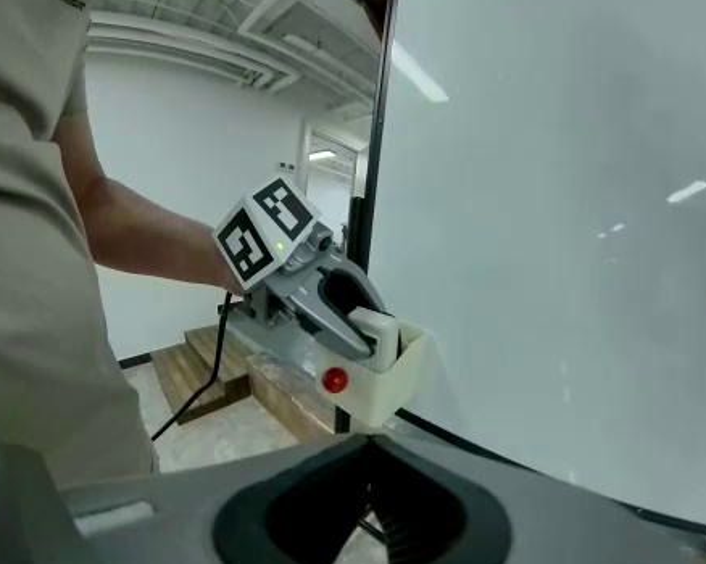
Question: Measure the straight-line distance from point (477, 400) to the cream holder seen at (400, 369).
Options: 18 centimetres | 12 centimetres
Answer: 12 centimetres

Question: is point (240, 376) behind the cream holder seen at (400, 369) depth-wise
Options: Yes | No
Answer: Yes

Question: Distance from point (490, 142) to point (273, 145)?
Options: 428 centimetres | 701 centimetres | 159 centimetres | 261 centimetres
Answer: 261 centimetres

